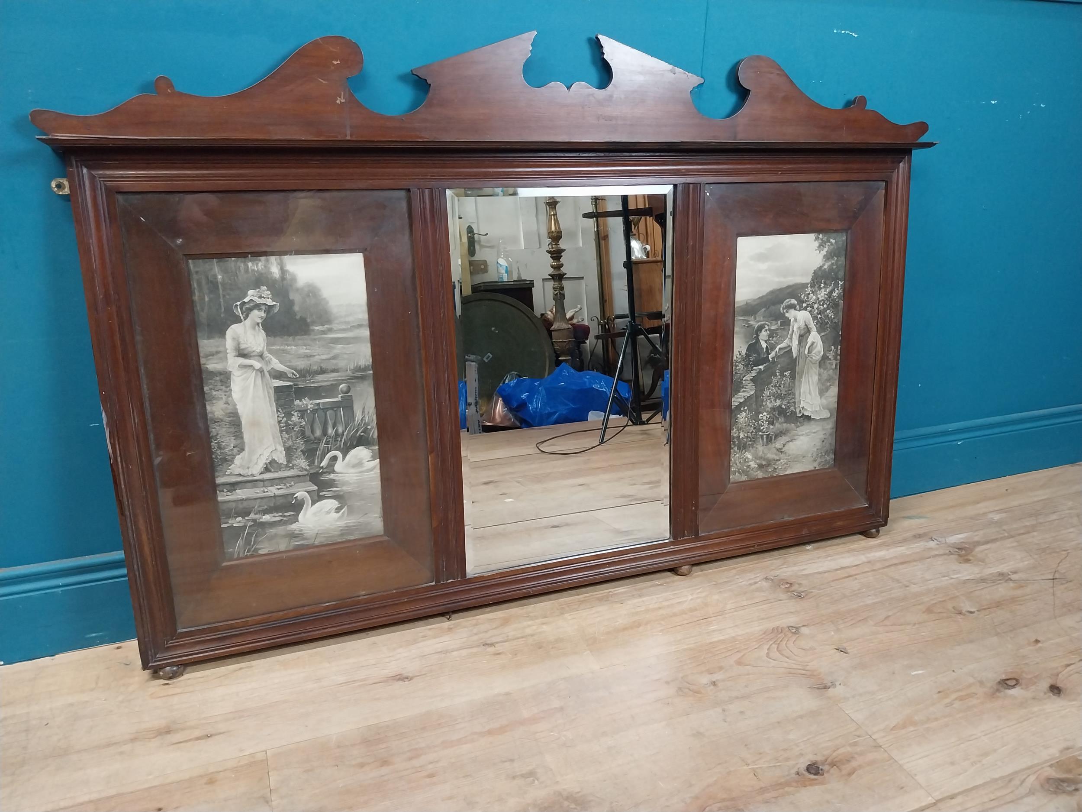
<question>Let me know the length of the framed print panel near [281, 395]. Measure in m.</question>
<answer>0.58 m</answer>
<question>narrower than 0.16 m, the mirror glass?</question>
<answer>no</answer>
<question>How broad is the framed print panel near [281, 395]? Measure in m.</question>
<answer>0.39 m</answer>
<question>Work out how long the mirror glass is. Measure in m.</question>
<answer>0.58 m</answer>
<question>Give me the range from the camera to the framed print panel near [281, 395]. Measure in m.</question>
<answer>1.27 m</answer>
<question>Give the depth of the overmantel mirror near [479, 334] relative to the camera. Measure in m.</question>
<answer>1.36 m</answer>
